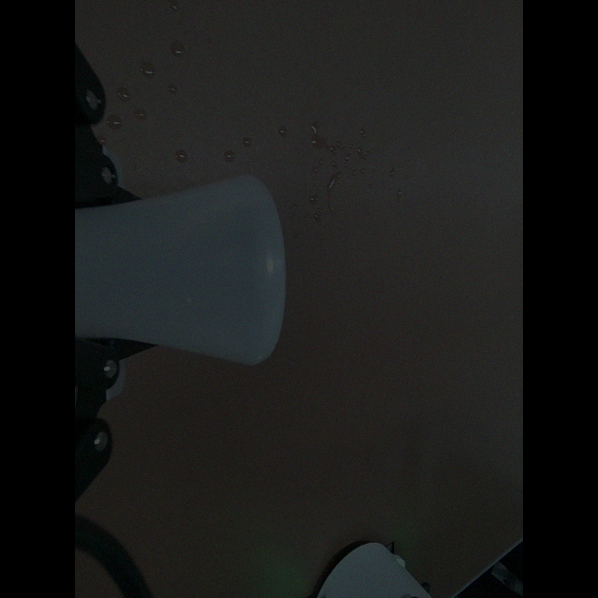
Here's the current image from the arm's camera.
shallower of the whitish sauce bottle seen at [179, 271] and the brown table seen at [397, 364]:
whitish sauce bottle
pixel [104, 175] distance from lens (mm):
114
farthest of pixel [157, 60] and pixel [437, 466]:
pixel [437, 466]
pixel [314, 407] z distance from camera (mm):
468
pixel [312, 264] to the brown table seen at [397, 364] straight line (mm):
202
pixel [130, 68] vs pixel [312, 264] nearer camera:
pixel [130, 68]
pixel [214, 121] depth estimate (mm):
348
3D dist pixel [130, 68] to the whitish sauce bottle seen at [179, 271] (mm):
266
